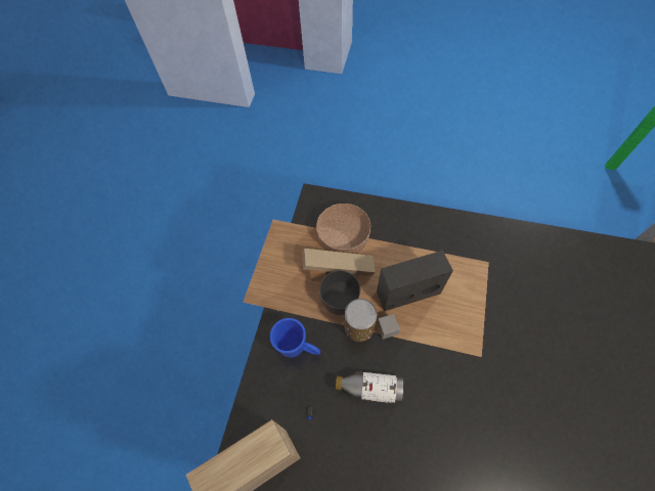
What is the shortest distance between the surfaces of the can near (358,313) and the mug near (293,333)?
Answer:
81 mm
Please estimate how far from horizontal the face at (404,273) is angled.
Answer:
0 degrees
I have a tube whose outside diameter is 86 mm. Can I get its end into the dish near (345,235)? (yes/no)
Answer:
Yes
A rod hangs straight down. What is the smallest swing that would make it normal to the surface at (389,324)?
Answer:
0 degrees
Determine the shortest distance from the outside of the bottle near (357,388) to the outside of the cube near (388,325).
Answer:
91 mm
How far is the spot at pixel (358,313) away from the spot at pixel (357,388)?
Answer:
164 mm
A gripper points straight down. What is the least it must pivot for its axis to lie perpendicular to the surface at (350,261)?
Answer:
23 degrees
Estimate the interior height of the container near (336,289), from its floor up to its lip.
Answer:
58 mm
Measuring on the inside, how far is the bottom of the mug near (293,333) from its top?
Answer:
70 mm
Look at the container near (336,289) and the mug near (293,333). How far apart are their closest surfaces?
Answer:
79 mm
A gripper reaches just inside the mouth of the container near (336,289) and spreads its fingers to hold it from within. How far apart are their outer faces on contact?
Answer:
99 mm
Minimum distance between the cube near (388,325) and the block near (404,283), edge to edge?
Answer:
25 mm
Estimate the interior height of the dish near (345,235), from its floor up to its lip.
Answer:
43 mm
